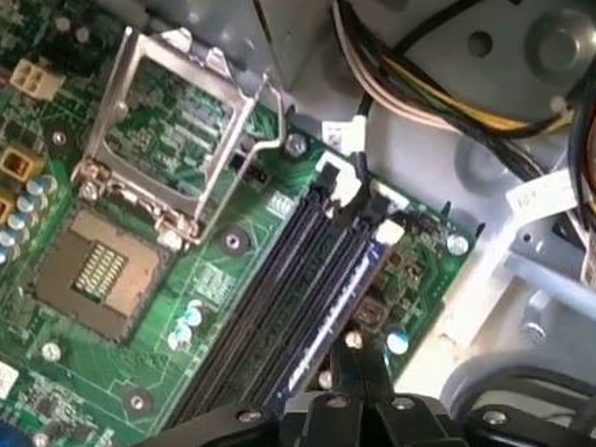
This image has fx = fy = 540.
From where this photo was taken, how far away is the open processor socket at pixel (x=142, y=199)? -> It's 19.7 cm away.
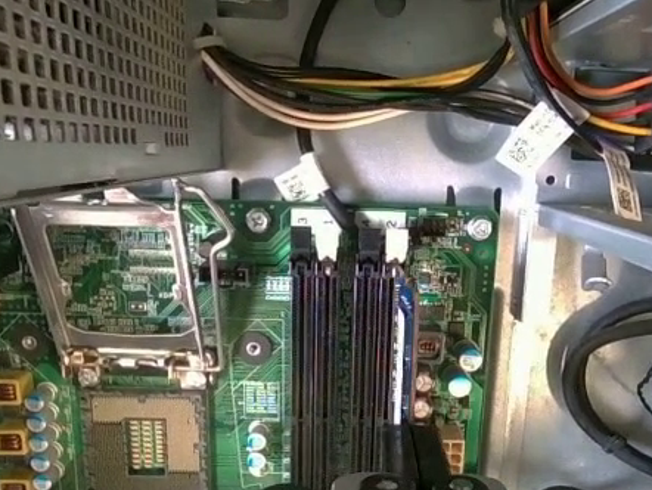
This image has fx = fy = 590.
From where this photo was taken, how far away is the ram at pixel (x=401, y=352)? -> It's 19.0 cm away.
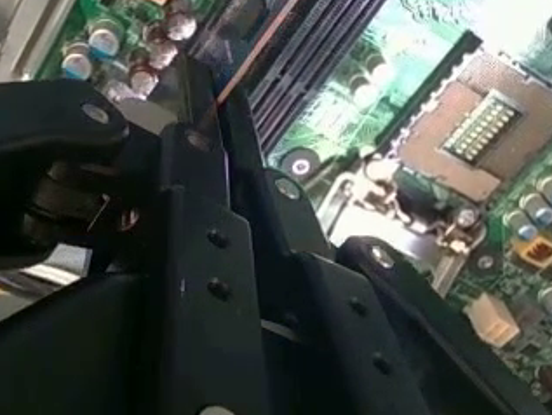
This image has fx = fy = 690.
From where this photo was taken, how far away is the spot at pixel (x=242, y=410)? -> It's 6.9 cm away.
